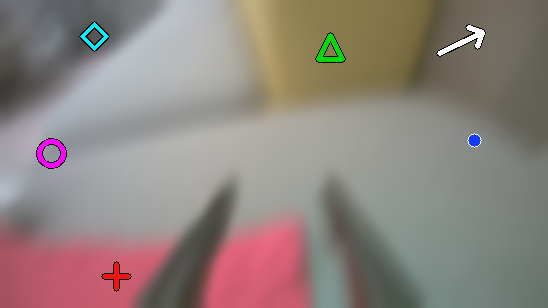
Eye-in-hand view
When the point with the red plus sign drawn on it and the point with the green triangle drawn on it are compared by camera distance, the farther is the point with the green triangle drawn on it.
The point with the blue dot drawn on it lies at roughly 25cm from the camera.
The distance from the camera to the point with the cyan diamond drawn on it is 237cm.
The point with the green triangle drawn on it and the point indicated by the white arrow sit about 23cm from each other.
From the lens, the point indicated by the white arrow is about 31cm away.
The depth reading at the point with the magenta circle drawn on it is 46cm.
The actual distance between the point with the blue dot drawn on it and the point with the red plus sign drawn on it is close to 39cm.
